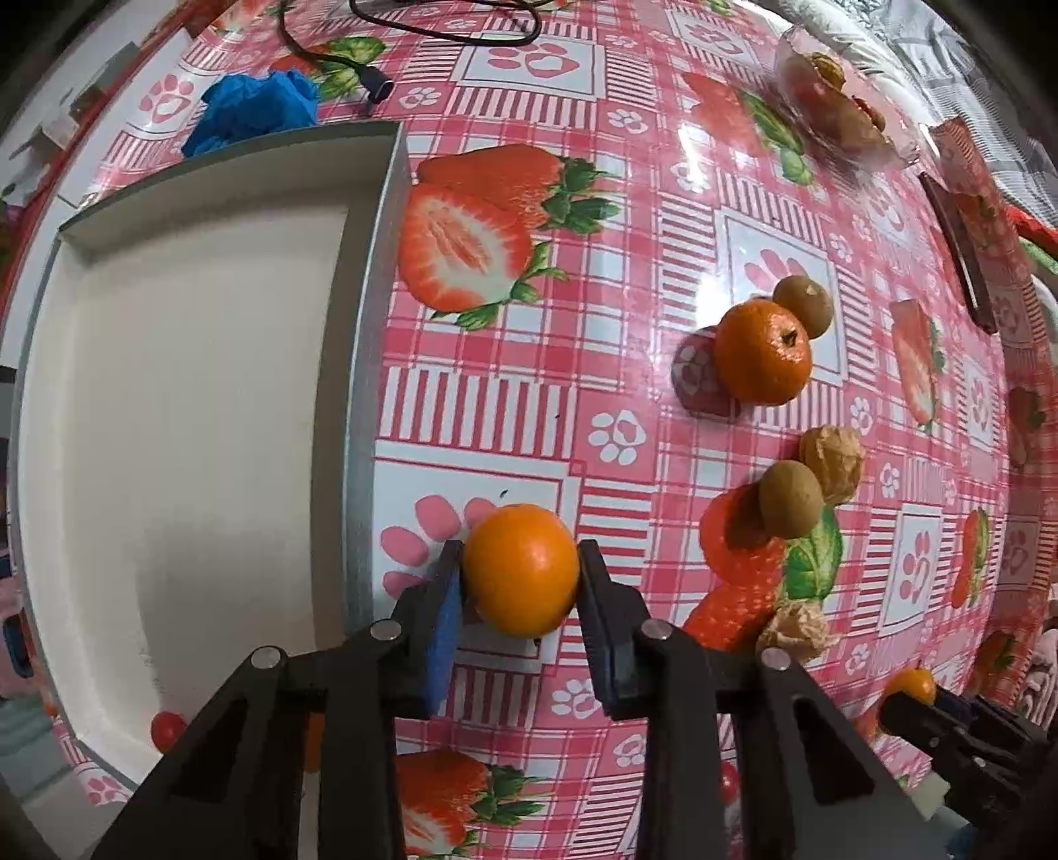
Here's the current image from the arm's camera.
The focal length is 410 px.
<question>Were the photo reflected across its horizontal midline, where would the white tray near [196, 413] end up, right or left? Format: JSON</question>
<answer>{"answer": "left"}</answer>
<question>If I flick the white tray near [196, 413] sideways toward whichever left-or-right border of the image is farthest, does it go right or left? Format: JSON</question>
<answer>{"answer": "right"}</answer>
